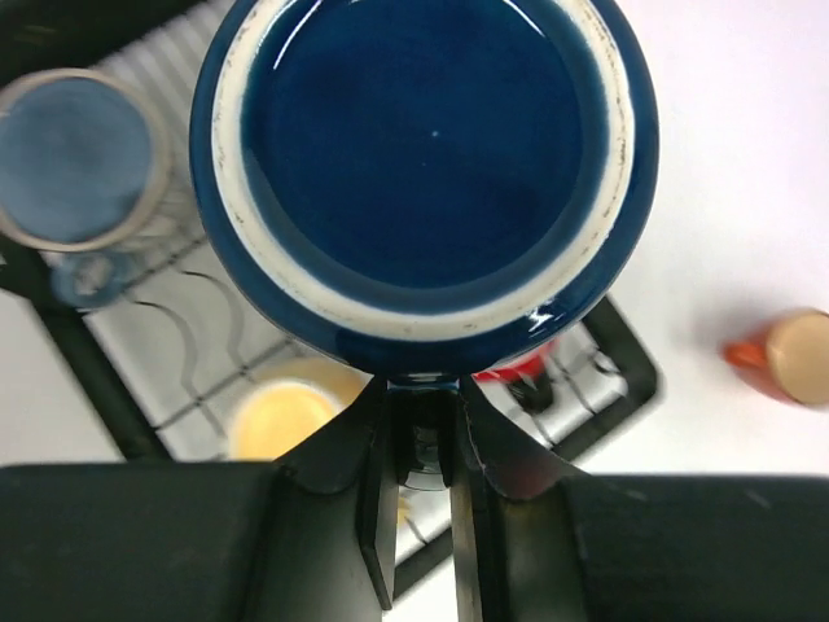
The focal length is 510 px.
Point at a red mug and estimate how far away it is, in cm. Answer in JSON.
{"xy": [781, 359], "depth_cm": 32.6}
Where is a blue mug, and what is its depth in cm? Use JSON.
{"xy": [424, 174], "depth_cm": 8.6}
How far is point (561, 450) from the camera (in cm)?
32.4
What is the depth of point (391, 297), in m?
0.083
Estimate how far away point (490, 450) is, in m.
0.084
